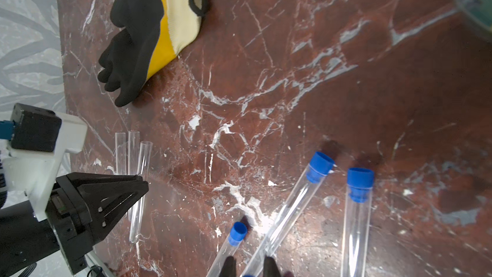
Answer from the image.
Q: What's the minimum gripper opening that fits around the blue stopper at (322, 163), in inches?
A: 0.6 inches
